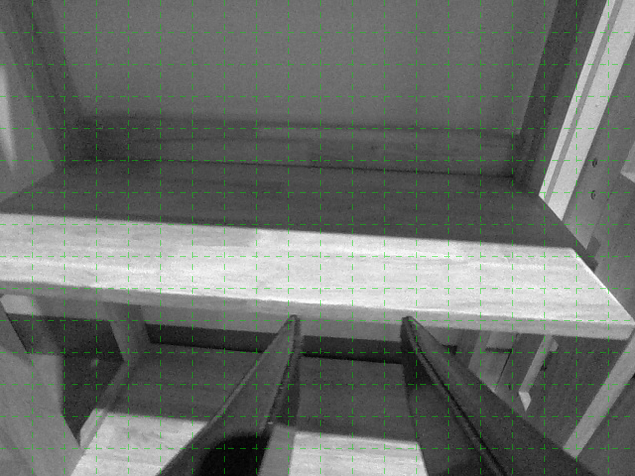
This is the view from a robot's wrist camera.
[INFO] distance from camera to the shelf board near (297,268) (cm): 35.5
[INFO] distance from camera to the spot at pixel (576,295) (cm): 32.7
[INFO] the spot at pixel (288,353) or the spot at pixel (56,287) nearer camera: spot at pixel (288,353)
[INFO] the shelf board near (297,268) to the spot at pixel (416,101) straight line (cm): 32.2
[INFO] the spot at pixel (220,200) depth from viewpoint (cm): 47.0
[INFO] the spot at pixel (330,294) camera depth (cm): 32.6
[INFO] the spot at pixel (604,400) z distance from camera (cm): 35.1
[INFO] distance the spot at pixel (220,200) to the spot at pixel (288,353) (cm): 40.9
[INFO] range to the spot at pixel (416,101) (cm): 53.7
